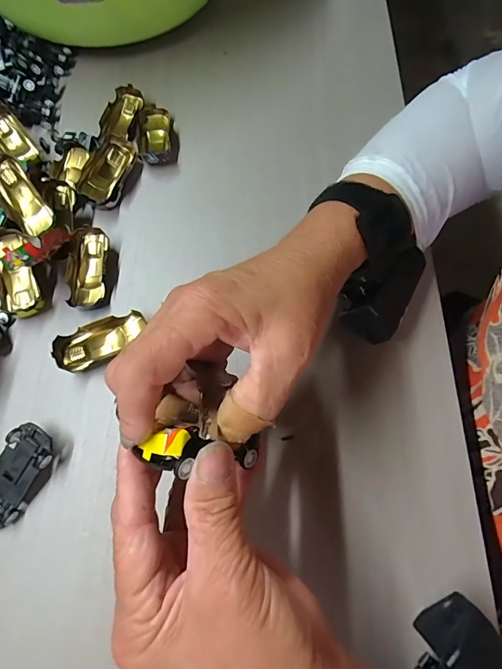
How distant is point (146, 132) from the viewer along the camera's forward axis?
14.28 inches

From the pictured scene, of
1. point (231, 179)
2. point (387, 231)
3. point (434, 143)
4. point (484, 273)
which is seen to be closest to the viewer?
point (387, 231)

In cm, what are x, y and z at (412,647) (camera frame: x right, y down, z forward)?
(8.6, 16.5, 23.6)

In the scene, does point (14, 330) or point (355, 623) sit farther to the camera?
point (14, 330)

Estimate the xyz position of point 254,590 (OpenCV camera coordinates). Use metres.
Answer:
(0.001, 0.096, 0.166)

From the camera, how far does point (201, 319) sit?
0.17 metres

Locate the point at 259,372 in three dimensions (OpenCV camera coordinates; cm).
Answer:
(0.4, 1.6, 17.9)

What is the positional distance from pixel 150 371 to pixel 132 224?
21.0 centimetres

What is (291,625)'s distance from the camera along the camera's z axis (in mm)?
167

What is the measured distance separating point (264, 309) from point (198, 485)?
7.8 centimetres

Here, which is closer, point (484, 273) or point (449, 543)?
point (449, 543)

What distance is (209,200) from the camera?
0.34m

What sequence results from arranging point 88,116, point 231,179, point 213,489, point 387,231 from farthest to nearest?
point 88,116 → point 231,179 → point 387,231 → point 213,489

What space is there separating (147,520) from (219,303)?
96mm

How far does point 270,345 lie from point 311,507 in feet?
0.46

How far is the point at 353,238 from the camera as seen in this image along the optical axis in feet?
0.71

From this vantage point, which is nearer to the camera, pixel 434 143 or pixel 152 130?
pixel 434 143

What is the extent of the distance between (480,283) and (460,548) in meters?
0.81

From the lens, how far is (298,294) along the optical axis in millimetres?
187

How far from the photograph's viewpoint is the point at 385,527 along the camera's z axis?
26.6 cm

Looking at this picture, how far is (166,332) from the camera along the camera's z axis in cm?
16.9

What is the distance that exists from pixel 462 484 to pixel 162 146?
35.6 cm

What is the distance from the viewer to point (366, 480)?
275 mm
